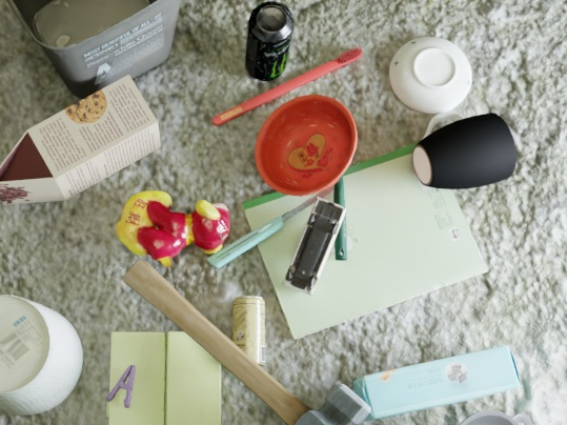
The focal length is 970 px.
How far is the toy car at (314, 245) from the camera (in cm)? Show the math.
Opposite edges: (332, 202), (298, 288)
Real size ≈ 11.1 cm
Size in the image = √((332 − 298)² + (288 − 202)²) = 92 px
Distance from the camera = focal length × real size / size in the image = 970 × 11.1 / 92 = 117.0 cm
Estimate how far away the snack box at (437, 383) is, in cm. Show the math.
Opposite edges: (360, 396), (516, 363)
Real size ≈ 18.2 cm
Size in the image = √((516 − 360)² + (396 − 363)²) = 159 px
Distance from the camera = focal length × real size / size in the image = 970 × 18.2 / 159 = 111.0 cm
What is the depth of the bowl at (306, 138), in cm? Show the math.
Opposite edges: (255, 144), (357, 144)
Real size ≈ 12.4 cm
Size in the image = 357 − 255 = 102 px
Distance from the camera = focal length × real size / size in the image = 970 × 12.4 / 102 = 117.9 cm
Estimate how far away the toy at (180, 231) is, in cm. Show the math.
Opposite edges: (116, 222), (224, 244)
Real size ≈ 13.1 cm
Size in the image = √((224 − 116)² + (244 − 222)²) = 110 px
Distance from the camera = focal length × real size / size in the image = 970 × 13.1 / 110 = 115.5 cm
